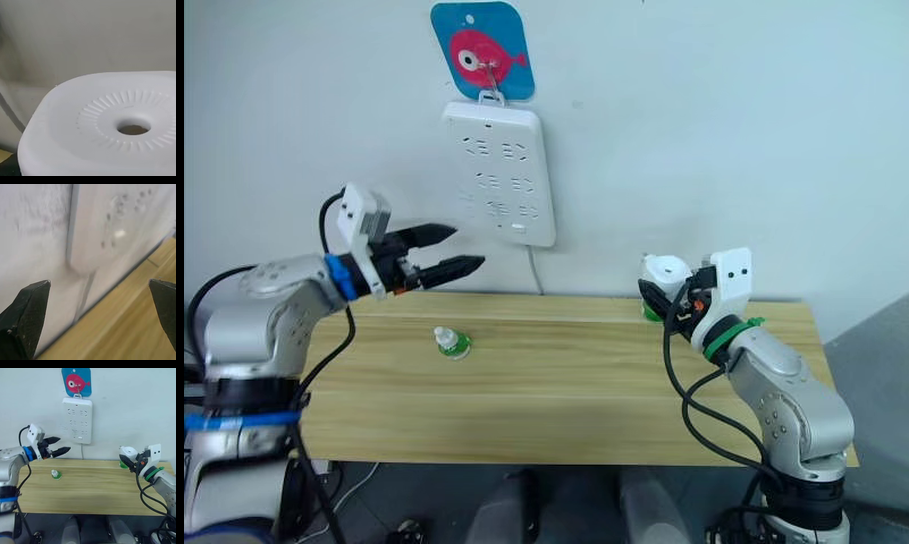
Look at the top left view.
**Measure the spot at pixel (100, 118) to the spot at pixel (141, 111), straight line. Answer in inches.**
Approximately 0.5 in.

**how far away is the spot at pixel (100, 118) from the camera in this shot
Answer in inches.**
Looks like 3.1 in.

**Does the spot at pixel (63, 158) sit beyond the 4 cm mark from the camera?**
yes

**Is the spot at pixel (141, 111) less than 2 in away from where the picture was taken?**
no

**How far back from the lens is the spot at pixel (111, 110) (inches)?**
Around 3.3 in.

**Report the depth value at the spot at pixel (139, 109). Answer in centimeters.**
I'd say 8.2 cm.

